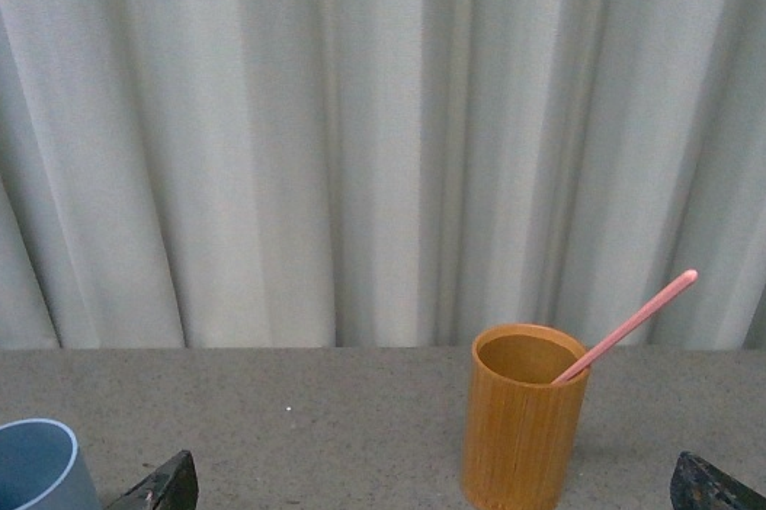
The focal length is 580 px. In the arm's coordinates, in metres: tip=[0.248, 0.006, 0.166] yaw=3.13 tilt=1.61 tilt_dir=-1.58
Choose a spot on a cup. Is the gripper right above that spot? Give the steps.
Cup: at (522, 420)
Spot straight below the gripper: below the picture
Offset right in the picture ≈ 0.084 m
Offset up in the picture ≈ 0.237 m
Picture right, in the arm's axes = (cos(yaw), sin(yaw)) = (cos(3.13), sin(3.13)) = (-1.000, 0.012)
Picture up, in the arm's axes = (-sin(yaw), cos(yaw)) = (-0.012, -1.000)
Move = offset right * picture right + offset up * picture up = 0.084 * (-1.000, 0.012) + 0.237 * (-0.012, -1.000) = (-0.087, -0.236) m
Target = tip + move = (0.248, 0.006) + (-0.087, -0.236) = (0.161, -0.230) m
Distance to move = sqrt((-0.087)^2 + (-0.236)^2) = 0.252 m
Lined up (within 0.02 m)? 0.252 >= 0.02, so no
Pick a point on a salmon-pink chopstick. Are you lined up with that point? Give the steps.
Salmon-pink chopstick: at (686, 278)
Spot straight below the gripper: below the picture
Offset right in the picture ≈ 0.165 m
Offset up in the picture ≈ 0.226 m
Picture right, in the arm's axes = (cos(yaw), sin(yaw)) = (cos(3.13), sin(3.13)) = (-1.000, 0.012)
Picture up, in the arm's axes = (-sin(yaw), cos(yaw)) = (-0.012, -1.000)
Move = offset right * picture right + offset up * picture up = 0.165 * (-1.000, 0.012) + 0.226 * (-0.012, -1.000) = (-0.168, -0.224) m
Target = tip + move = (0.248, 0.006) + (-0.168, -0.224) = (0.080, -0.218) m
Distance to move = sqrt((-0.168)^2 + (-0.224)^2) = 0.280 m
Lined up (within 0.02 m)? 0.280 >= 0.02, so no
